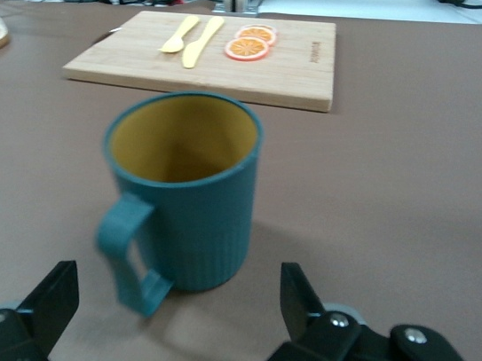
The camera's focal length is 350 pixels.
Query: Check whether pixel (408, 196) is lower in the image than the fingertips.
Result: no
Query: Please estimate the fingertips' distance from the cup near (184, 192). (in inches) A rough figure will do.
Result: 2 inches
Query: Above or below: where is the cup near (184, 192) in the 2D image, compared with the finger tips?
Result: above
